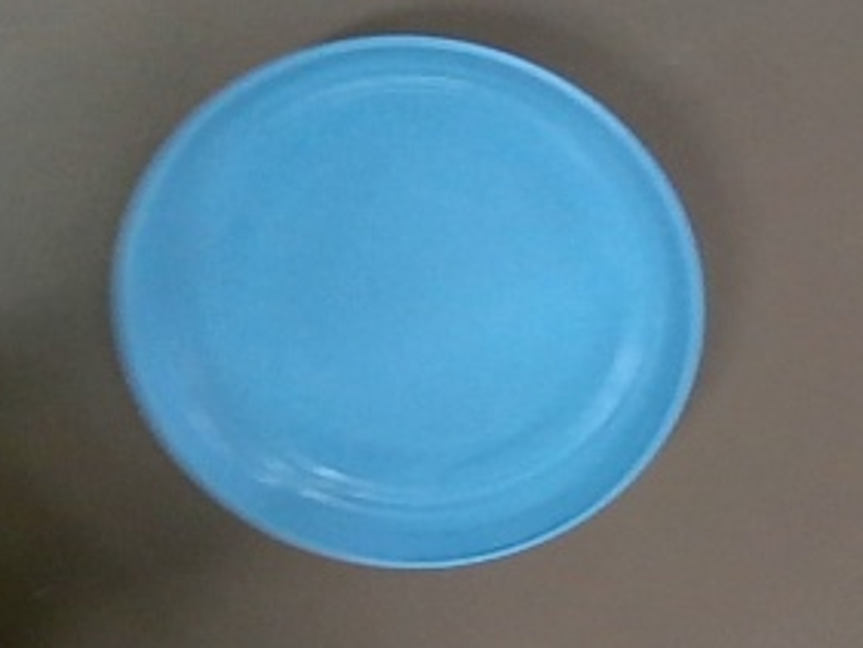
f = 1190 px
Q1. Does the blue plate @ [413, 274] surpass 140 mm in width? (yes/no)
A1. Yes

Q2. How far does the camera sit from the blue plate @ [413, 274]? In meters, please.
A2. Roughly 0.421 m

